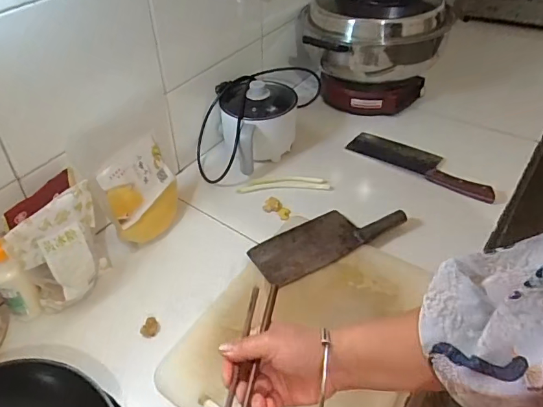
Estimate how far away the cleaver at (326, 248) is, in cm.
77.1
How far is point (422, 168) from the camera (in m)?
0.902
